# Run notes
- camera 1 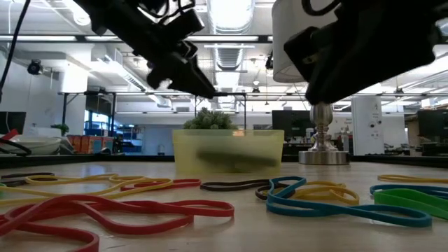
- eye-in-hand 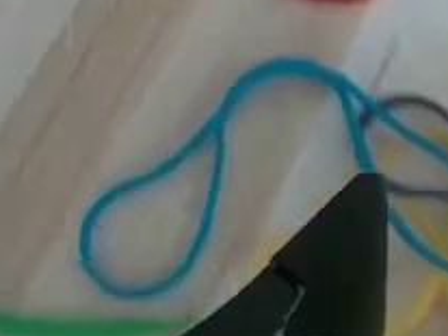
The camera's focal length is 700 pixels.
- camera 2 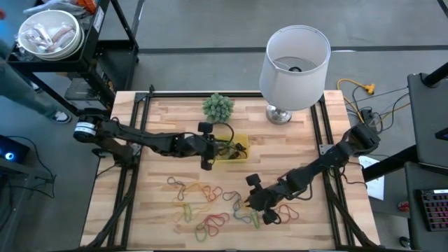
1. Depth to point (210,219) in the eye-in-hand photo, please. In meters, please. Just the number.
0.182
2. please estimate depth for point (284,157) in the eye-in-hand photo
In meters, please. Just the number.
0.186
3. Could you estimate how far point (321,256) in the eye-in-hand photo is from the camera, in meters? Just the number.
0.076
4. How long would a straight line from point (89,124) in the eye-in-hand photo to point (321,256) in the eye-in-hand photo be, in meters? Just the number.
0.125
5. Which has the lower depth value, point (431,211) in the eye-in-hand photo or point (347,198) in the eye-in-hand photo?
point (347,198) in the eye-in-hand photo
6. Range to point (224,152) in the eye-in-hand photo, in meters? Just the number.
0.187
